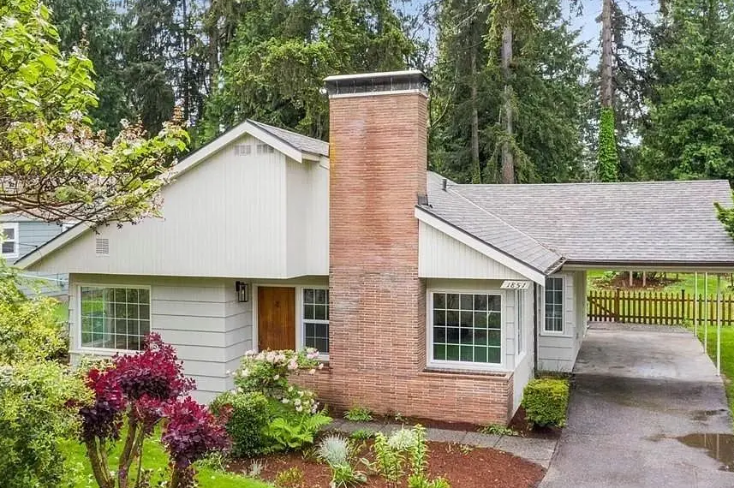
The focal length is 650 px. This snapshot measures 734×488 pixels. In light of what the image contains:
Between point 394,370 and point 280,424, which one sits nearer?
point 280,424

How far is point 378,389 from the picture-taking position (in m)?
11.4

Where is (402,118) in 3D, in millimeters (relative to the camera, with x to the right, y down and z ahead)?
(630, -2189, 11183)

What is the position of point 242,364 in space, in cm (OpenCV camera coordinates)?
(-195, 189, 1036)

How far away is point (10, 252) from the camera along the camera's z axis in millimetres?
22230

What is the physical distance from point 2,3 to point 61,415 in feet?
18.7

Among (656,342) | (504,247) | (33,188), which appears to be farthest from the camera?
(656,342)

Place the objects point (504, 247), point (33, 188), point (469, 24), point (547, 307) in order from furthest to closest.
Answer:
point (469, 24), point (547, 307), point (504, 247), point (33, 188)

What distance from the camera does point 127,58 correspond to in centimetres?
3218

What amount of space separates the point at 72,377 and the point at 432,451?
19.3ft

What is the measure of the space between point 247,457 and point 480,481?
3.33 m

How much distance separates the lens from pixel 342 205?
1164 centimetres

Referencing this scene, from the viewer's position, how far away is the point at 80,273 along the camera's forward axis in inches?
496

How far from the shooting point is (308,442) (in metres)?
9.60

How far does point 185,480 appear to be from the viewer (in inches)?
224

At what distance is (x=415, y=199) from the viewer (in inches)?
440

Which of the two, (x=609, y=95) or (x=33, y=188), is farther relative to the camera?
(x=609, y=95)

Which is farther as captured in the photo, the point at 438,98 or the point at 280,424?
the point at 438,98

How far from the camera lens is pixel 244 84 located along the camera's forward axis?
2341 cm

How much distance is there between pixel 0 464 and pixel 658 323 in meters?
20.6

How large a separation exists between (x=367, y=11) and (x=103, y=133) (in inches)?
685

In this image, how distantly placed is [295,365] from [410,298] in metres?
2.37

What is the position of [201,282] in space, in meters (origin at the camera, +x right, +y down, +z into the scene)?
(-3.02, 0.69, 11.99)
